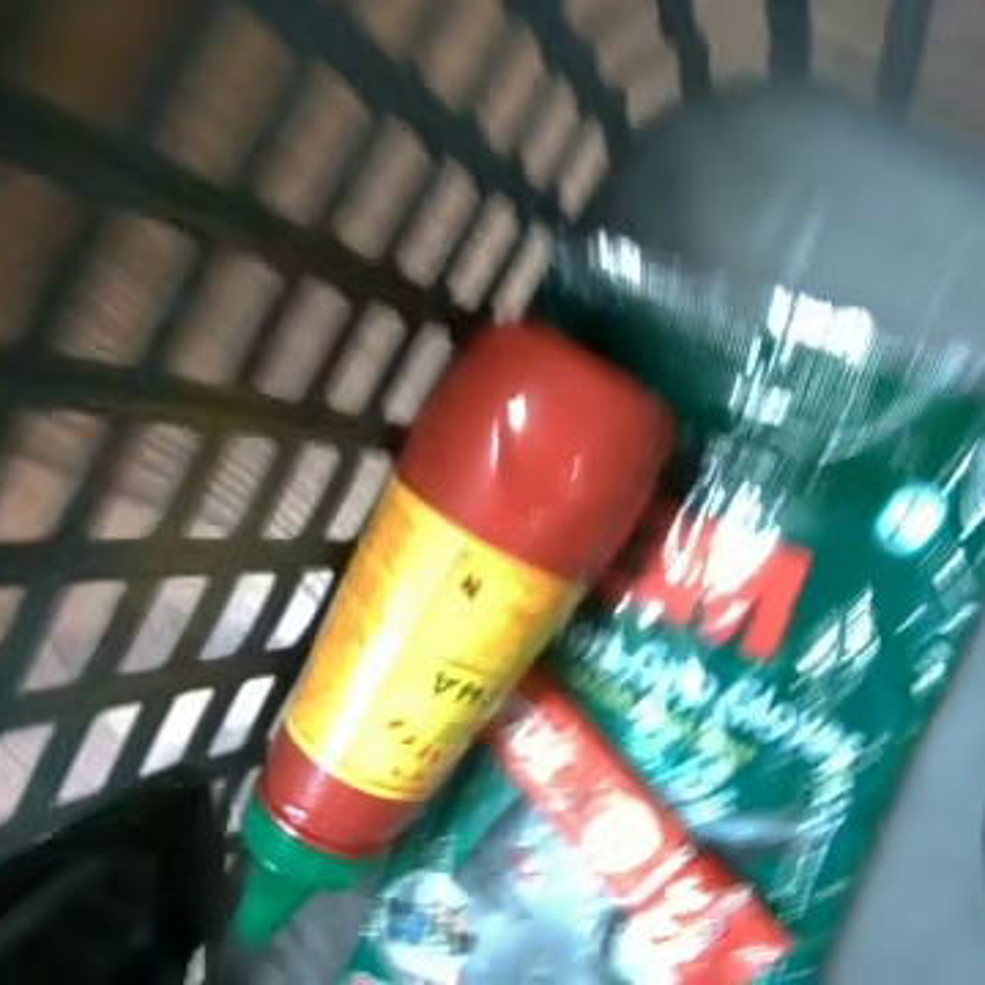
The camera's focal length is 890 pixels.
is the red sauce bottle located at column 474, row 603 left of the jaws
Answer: yes
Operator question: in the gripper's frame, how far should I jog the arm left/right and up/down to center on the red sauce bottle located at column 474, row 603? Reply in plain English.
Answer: Aligning the claw with the red sauce bottle located at column 474, row 603 in the gripper's frame takes 3.6 centimeters to the left and 4.7 centimeters down.
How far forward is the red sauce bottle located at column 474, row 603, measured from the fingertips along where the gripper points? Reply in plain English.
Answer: Depth-wise, along the approach, the red sauce bottle located at column 474, row 603 lies in front of the fingers by 11.2 centimeters.
